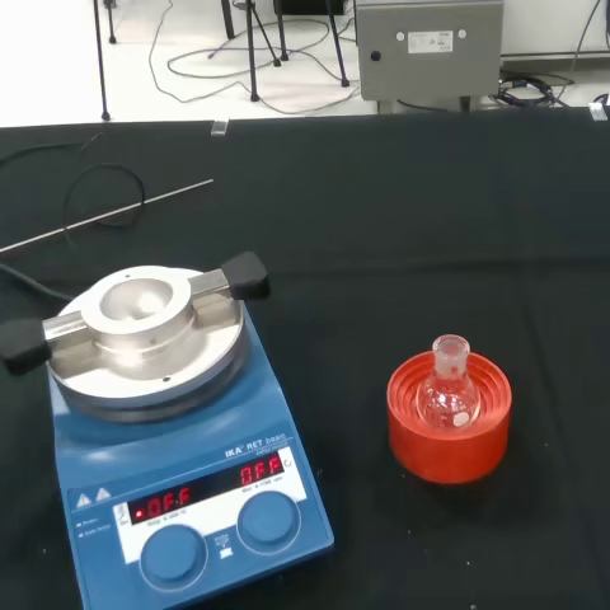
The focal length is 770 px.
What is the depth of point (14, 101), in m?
2.69
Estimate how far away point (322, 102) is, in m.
2.68
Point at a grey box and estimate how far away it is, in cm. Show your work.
Location: (427, 43)
Endpoints: (359, 50), (500, 50)
Apparent size = 500 - 359 = 141 px
Real size ≈ 41.6 cm
Depth = focal length · real size / apparent size = 770 · 41.6 / 141 = 227.2 cm
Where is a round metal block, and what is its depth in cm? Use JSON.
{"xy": [146, 334], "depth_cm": 54.8}
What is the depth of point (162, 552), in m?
0.50
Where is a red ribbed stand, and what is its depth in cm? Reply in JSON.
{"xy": [449, 433], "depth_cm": 56.6}
